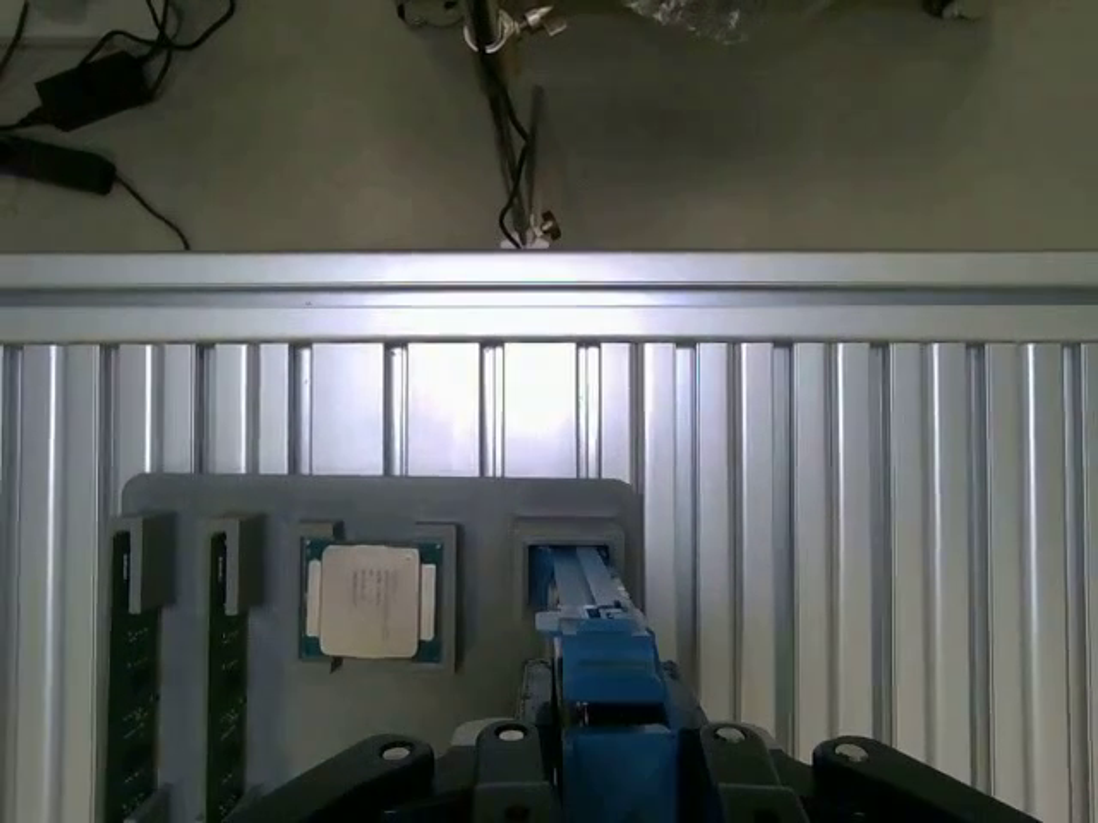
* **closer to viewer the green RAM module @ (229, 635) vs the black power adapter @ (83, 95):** The green RAM module.
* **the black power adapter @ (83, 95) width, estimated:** 89 millimetres.
